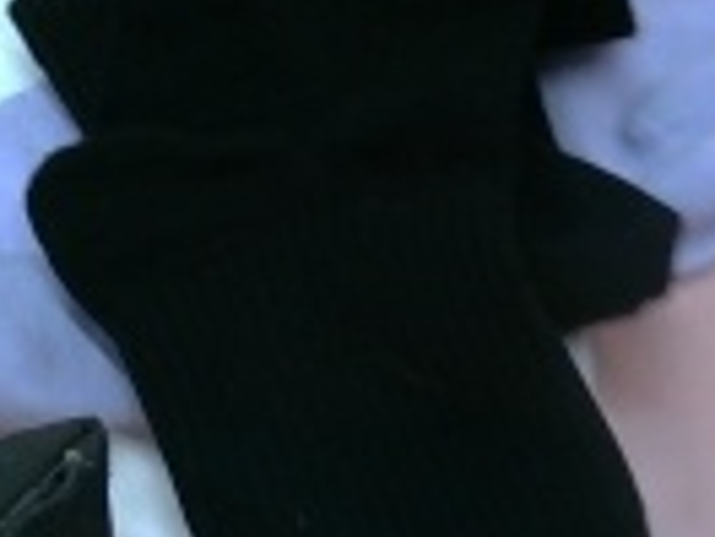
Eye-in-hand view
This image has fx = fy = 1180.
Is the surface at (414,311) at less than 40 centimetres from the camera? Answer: yes
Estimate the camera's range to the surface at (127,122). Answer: approximately 23.1 centimetres
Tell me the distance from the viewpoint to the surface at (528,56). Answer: approximately 21.6 centimetres
